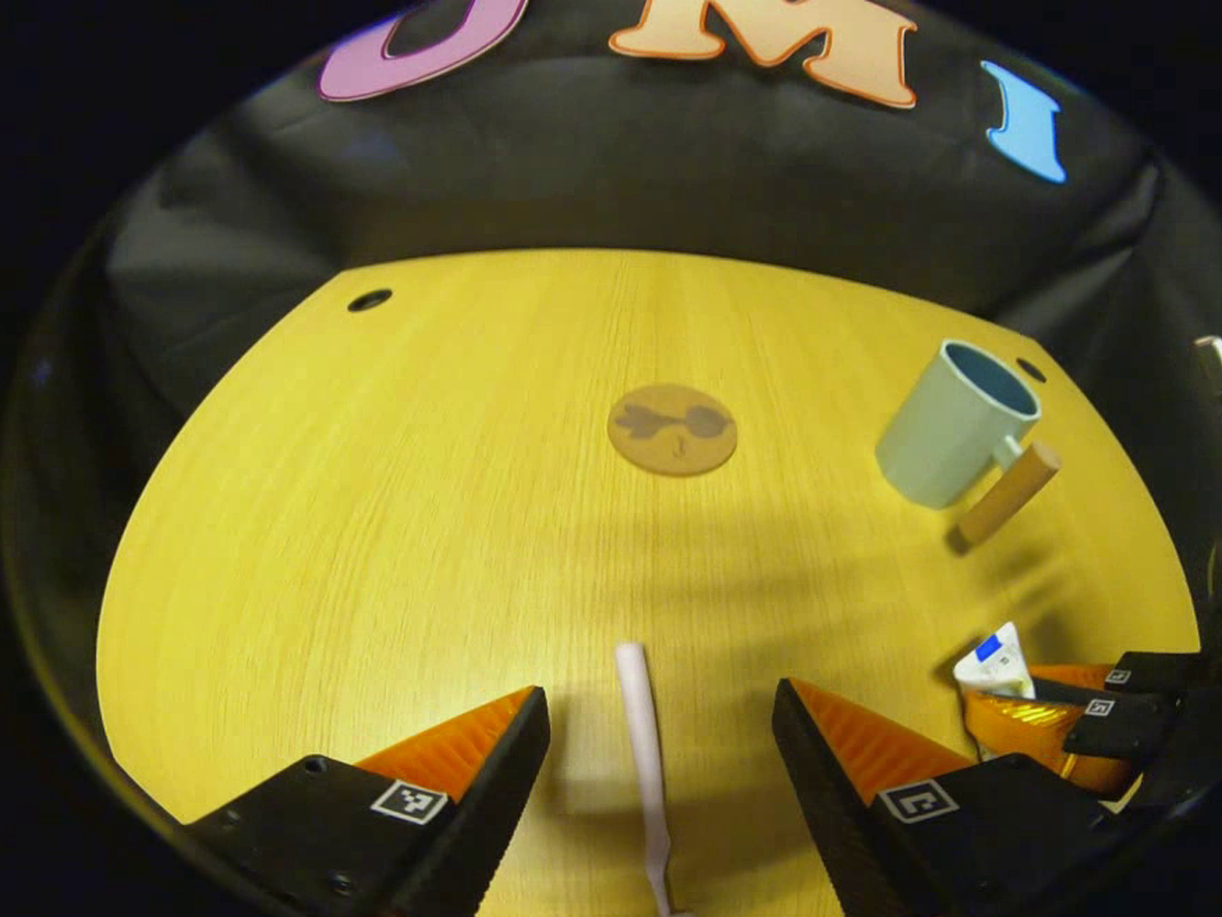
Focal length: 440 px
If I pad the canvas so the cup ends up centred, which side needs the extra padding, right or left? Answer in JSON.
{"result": "right"}

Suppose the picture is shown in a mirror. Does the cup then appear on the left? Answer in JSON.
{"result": "yes"}

